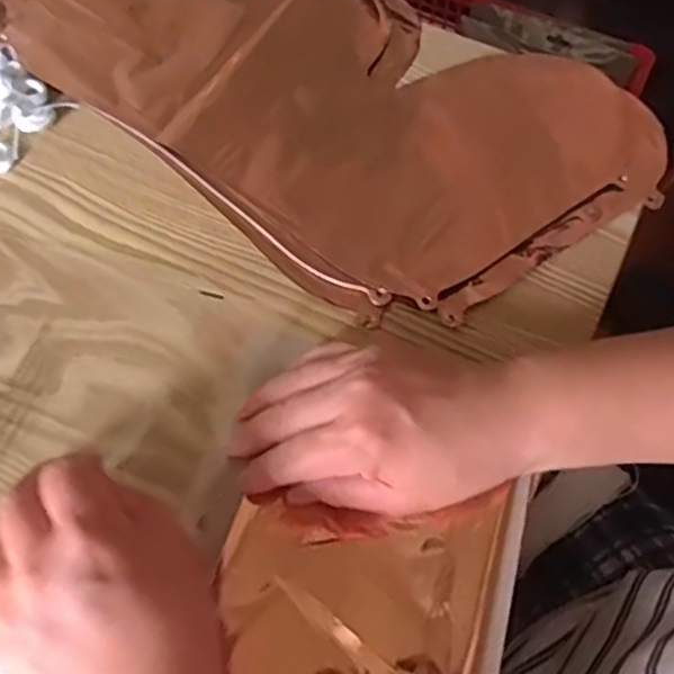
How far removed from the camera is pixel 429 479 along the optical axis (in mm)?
312

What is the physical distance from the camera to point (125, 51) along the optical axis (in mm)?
479

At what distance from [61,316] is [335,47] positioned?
25.2cm

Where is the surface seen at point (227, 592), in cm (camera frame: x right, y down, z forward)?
(-5.1, 11.9, 33.9)

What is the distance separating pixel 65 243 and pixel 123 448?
13.5 cm

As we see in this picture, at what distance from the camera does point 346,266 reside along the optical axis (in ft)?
1.354

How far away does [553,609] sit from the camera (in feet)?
1.668

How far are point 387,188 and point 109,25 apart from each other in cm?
22.8

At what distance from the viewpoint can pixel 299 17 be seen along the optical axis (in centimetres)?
48.4

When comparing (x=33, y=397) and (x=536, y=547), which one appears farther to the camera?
(x=536, y=547)

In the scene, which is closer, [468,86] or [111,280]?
[111,280]

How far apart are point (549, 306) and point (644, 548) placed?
235 millimetres

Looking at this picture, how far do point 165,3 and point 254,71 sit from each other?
91mm

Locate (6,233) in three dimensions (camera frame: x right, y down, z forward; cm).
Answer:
(-19.8, -6.2, 43.0)

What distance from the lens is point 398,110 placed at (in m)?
0.466

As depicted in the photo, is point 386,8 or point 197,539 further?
point 386,8

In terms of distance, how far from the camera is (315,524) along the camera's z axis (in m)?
0.350

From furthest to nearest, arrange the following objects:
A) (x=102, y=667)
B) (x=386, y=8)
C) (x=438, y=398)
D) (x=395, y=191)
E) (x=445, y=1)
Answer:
1. (x=445, y=1)
2. (x=386, y=8)
3. (x=395, y=191)
4. (x=438, y=398)
5. (x=102, y=667)

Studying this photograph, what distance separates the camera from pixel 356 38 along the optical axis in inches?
19.18

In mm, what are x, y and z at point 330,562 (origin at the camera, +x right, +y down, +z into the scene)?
(-3, 107, 342)

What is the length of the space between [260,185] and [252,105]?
63 millimetres

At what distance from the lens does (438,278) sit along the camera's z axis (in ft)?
1.338

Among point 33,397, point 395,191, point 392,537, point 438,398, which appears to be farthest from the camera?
point 395,191
